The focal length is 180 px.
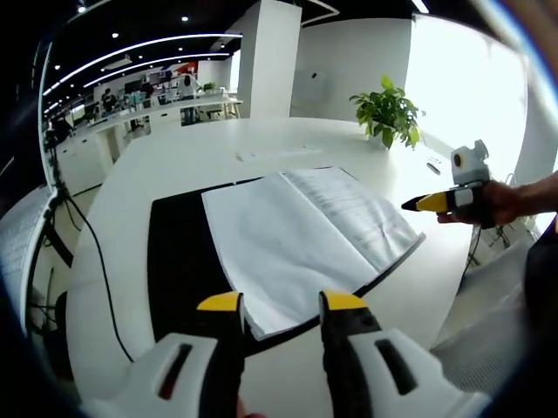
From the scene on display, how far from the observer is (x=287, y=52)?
6.887 feet

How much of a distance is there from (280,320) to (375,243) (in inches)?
7.63

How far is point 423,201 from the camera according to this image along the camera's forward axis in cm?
19.9

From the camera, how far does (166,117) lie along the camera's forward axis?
5.472 feet

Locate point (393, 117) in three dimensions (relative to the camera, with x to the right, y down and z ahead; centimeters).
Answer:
(51.7, -41.9, 65.5)

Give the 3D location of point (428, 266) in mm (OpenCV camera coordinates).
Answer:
(269, 105, 243)

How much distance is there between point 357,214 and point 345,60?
3128mm

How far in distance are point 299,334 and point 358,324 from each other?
0.139 meters

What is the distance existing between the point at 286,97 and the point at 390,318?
125.61 inches

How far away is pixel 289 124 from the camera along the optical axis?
915 millimetres

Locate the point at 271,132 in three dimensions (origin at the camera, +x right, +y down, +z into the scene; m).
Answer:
(-0.042, -0.330, 0.749)

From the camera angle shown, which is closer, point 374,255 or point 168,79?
point 374,255

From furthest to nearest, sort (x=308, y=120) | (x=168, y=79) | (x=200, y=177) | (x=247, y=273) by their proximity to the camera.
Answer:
(x=168, y=79) > (x=308, y=120) > (x=200, y=177) > (x=247, y=273)

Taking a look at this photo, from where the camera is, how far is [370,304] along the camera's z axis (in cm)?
19.6

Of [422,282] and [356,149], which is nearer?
[422,282]

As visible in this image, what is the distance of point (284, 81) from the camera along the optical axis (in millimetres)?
2442

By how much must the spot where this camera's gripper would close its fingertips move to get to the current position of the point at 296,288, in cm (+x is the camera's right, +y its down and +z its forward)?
(1.4, 3.9, 9.3)

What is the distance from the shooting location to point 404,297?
200mm

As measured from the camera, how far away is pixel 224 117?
11.053 feet

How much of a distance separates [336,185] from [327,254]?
0.208 metres

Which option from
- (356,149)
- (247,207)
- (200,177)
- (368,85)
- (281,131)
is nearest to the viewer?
(247,207)

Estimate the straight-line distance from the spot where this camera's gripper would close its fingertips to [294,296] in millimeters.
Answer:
97

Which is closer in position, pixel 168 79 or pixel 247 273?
pixel 247 273

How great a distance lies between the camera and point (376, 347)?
0.043 meters

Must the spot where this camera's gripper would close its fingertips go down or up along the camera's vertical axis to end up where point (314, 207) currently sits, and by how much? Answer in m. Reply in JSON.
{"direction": "up", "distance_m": 0.061}

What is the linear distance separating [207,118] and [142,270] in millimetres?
4350

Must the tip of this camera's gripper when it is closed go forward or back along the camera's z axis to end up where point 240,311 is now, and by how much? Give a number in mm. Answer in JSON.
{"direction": "back", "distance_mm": 29}
